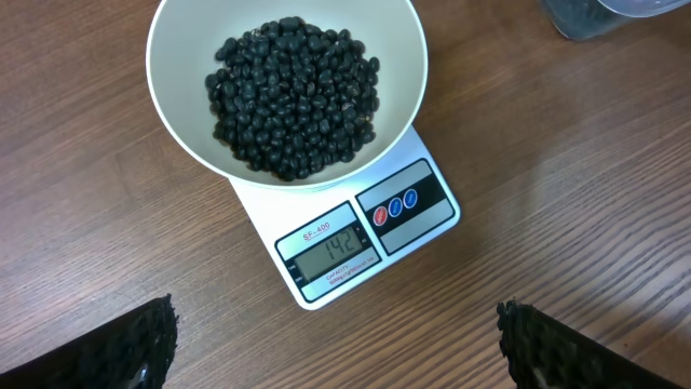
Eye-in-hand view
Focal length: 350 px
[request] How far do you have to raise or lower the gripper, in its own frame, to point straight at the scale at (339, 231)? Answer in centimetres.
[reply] 8 down
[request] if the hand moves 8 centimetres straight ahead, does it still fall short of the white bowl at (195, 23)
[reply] yes
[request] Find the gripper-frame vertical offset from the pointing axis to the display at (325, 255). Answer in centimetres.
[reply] 9 down
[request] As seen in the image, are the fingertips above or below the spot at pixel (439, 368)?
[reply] above
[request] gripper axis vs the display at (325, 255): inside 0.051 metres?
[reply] no
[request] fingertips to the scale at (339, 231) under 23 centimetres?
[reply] yes
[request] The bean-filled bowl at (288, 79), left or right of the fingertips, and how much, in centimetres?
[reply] 4 left
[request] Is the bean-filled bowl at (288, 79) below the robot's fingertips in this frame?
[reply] no
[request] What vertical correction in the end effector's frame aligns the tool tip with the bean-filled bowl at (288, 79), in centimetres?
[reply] 4 up
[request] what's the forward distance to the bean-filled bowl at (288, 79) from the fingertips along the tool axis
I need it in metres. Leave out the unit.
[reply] 0.20
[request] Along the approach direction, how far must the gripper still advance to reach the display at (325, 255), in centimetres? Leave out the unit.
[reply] 16
